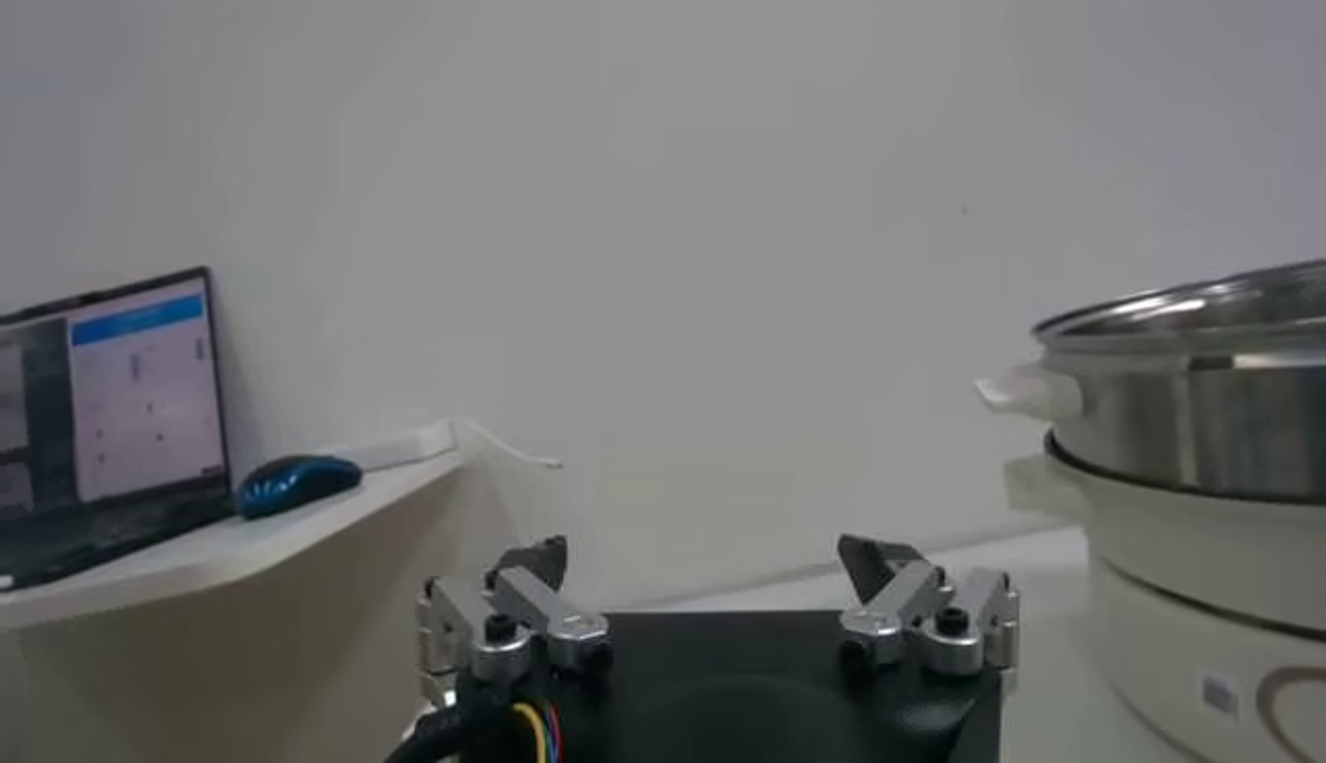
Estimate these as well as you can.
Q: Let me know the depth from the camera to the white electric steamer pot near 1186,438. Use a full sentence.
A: The scene depth at the white electric steamer pot near 1186,438 is 11.6 inches.
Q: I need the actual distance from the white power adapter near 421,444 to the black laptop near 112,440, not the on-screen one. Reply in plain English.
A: Straight-line distance, the white power adapter near 421,444 to the black laptop near 112,440: 13.9 inches.
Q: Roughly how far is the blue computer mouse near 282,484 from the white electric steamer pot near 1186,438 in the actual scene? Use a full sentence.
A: The blue computer mouse near 282,484 and the white electric steamer pot near 1186,438 sit about 21.6 inches from each other.
